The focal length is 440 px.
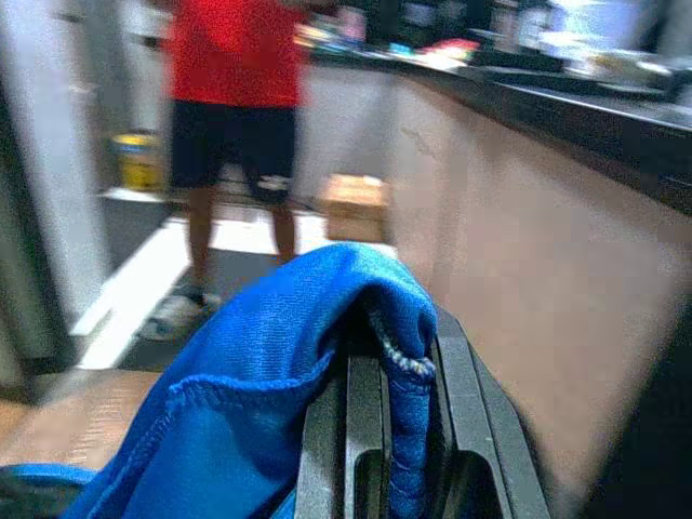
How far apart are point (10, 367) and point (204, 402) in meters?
1.190

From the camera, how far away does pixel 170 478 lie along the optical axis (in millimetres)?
77

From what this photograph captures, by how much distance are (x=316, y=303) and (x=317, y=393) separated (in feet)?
0.050

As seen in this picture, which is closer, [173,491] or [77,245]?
[173,491]

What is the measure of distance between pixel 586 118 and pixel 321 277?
0.556m

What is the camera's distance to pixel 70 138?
102.2cm

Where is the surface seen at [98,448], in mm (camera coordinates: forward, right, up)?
(923, -525, -406)

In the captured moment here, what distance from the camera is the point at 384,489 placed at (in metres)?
0.065

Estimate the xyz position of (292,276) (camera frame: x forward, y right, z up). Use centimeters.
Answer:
(8.4, -1.0, -0.4)

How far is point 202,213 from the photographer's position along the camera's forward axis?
4.022 feet

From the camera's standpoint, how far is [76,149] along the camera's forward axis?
104.3cm

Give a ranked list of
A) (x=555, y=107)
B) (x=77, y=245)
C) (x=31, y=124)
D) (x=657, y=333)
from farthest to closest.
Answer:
1. (x=77, y=245)
2. (x=31, y=124)
3. (x=555, y=107)
4. (x=657, y=333)

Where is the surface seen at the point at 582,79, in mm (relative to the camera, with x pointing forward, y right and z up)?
(805, 442, 333)

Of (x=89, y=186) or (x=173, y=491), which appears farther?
(x=89, y=186)

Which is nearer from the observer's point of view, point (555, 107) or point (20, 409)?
point (555, 107)

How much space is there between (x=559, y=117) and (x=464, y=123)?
1.447 feet

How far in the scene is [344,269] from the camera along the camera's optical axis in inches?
3.12

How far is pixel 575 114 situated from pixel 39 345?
3.869ft

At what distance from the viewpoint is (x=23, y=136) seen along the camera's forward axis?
0.884 meters

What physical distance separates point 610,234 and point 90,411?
1095mm

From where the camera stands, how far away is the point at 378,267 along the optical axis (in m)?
0.080

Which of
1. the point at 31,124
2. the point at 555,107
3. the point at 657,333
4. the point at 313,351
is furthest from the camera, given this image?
the point at 31,124

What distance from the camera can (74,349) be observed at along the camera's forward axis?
1.100 m
